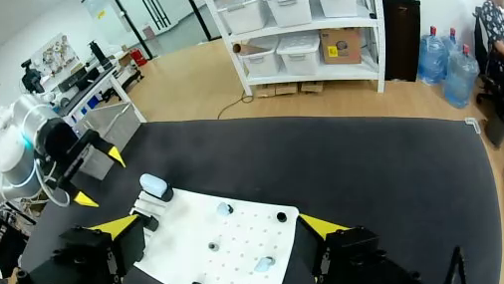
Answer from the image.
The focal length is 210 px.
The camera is 272 mm above the work surface.
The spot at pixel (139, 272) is 0 mm above the work surface.
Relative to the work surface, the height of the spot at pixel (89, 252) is 227 mm.
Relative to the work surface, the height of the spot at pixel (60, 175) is 147 mm.
